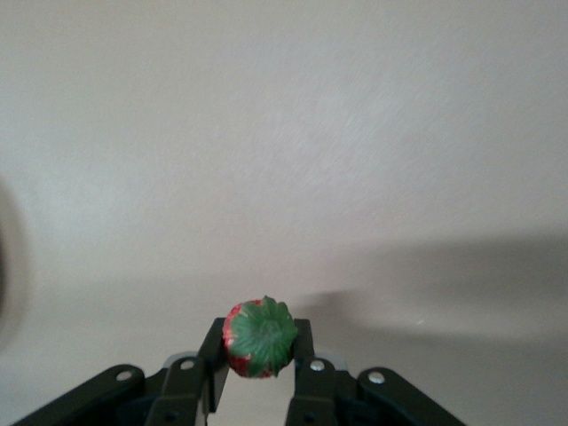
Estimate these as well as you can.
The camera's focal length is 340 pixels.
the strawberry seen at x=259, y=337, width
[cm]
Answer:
The strawberry seen at x=259, y=337: about 2.9 cm.
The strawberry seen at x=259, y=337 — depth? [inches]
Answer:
Depth: 5.2 in.
